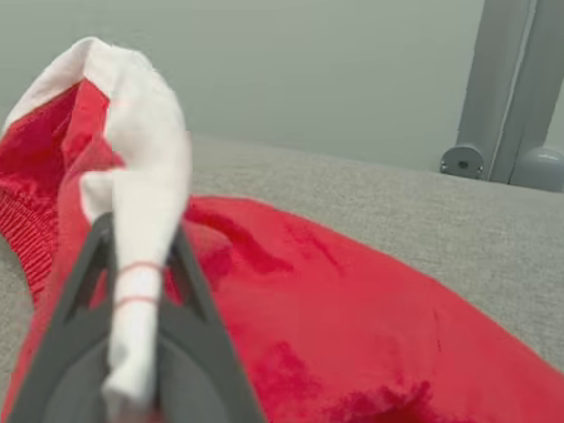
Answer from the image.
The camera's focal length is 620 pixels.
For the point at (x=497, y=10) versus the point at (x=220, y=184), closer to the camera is the point at (x=220, y=184).
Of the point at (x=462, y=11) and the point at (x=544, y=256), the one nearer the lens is the point at (x=544, y=256).
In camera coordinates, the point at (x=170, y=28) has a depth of 65.7 cm.
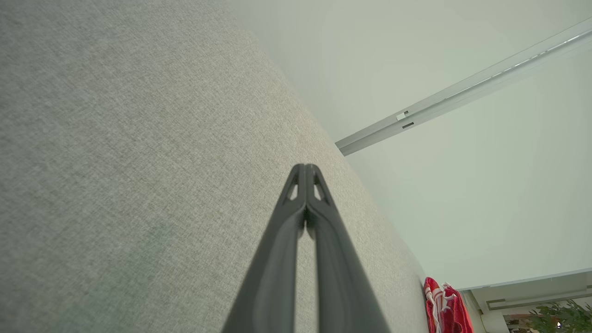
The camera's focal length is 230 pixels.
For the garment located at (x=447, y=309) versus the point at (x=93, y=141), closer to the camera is the point at (x=93, y=141).
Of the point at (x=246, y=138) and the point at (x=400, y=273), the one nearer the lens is the point at (x=246, y=138).
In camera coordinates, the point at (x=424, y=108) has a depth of 66.4 cm.
